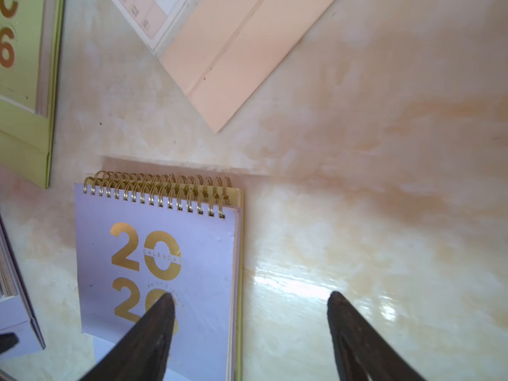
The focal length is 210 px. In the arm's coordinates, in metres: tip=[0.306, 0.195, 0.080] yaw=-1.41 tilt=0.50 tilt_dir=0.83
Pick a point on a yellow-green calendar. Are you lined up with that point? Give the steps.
Yellow-green calendar: at (9, 33)
Going straight down, the gripper lands at: (278, 251)
Gap right in the picture ≈ -0.275 m
Gap up in the picture ≈ 0.182 m
Picture right, in the arm's axes = (cos(yaw), sin(yaw)) = (cos(-1.41), sin(-1.41)) = (0.160, -0.987)
Picture up, in the arm's axes = (-sin(yaw), cos(yaw)) = (0.987, 0.160)
Move = gap right × picture right + gap up × picture up = -0.275 × (0.160, -0.987) + 0.182 × (0.987, 0.160) = (0.136, 0.301) m
Target = tip + move = (0.306, 0.195) + (0.136, 0.301) = (0.442, 0.496) m
Length of the move = √(0.136² + 0.301²) = 0.330 m
Lined up (within 0.02 m)? 0.330 ≥ 0.02, so no
